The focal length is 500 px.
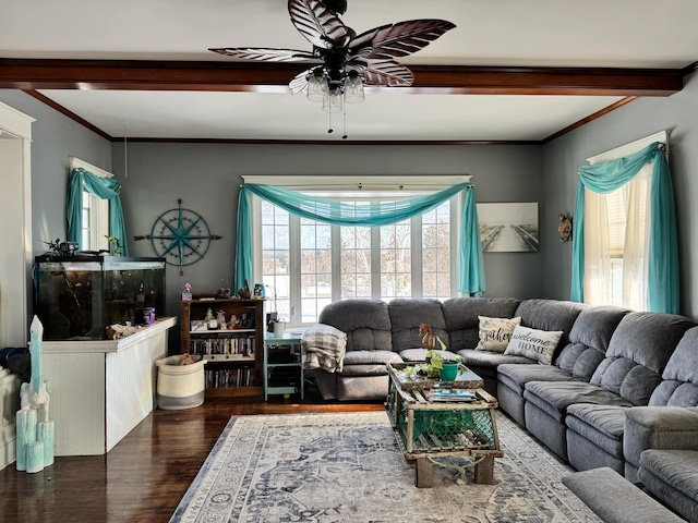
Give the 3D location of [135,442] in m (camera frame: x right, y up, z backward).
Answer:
(-1.65, -1.40, -3.88)

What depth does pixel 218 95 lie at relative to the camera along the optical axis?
13.4ft

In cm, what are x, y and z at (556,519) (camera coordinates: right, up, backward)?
(109, -136, -265)

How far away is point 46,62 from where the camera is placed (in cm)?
326

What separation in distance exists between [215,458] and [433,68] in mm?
3114

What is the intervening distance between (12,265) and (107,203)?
1746 mm

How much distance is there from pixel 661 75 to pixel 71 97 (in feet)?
14.9

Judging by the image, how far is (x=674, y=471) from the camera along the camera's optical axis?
2.31m

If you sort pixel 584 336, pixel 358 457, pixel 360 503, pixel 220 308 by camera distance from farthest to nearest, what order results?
pixel 220 308
pixel 584 336
pixel 358 457
pixel 360 503

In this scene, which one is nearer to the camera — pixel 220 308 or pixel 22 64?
pixel 22 64

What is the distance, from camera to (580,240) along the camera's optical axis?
15.9 ft

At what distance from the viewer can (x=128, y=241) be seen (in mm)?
5555

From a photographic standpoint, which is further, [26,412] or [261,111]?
[261,111]

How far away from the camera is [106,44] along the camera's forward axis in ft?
9.99

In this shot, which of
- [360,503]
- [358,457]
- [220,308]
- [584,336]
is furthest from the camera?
[220,308]

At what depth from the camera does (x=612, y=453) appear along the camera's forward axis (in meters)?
2.83

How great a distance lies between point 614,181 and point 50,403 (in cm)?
480

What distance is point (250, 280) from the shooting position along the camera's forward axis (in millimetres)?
5555

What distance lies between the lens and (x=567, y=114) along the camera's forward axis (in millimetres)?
4820

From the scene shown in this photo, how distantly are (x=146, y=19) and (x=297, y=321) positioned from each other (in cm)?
368

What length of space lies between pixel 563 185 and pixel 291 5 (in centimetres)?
423

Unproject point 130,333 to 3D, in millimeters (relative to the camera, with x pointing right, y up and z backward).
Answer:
(-1770, -587, -4070)

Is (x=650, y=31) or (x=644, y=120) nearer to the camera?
(x=650, y=31)
